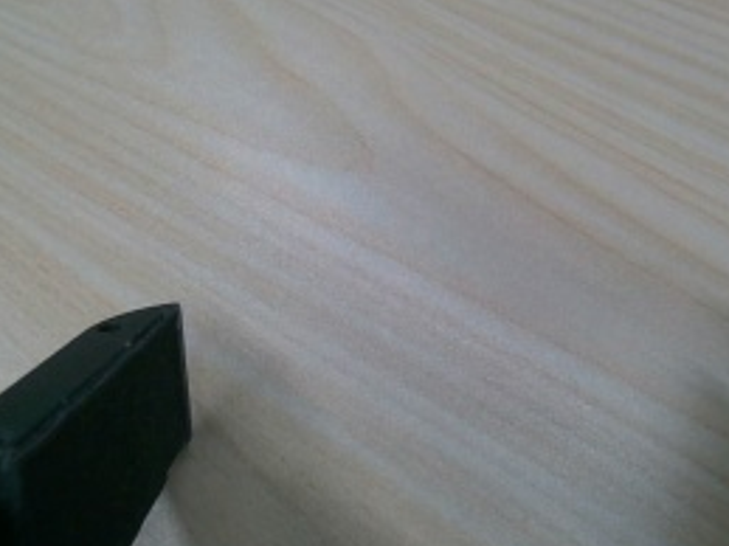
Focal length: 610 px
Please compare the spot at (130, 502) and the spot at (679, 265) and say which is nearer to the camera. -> The spot at (130, 502) is closer.
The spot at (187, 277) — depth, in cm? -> Roughly 11.5 cm.
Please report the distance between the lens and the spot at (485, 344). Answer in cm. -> It's 10.4 cm away.
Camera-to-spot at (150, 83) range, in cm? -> I'd estimate 13.9 cm.
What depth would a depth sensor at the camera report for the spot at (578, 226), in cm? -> It's about 11.4 cm away.
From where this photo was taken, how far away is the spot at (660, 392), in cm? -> Maybe 9.7 cm.
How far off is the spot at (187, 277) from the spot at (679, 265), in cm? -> approx 9.0 cm
